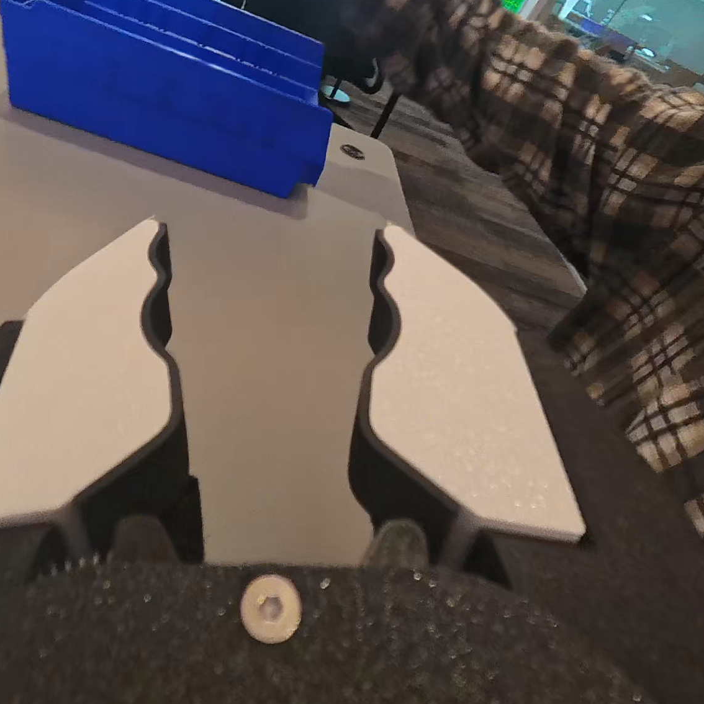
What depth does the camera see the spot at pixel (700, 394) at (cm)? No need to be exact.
35
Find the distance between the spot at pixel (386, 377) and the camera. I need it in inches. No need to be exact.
3
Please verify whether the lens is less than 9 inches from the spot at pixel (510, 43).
Nope.
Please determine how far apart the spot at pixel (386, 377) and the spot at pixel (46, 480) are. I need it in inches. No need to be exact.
2
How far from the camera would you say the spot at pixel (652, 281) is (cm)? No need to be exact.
45
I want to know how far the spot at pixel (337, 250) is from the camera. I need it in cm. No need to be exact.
45
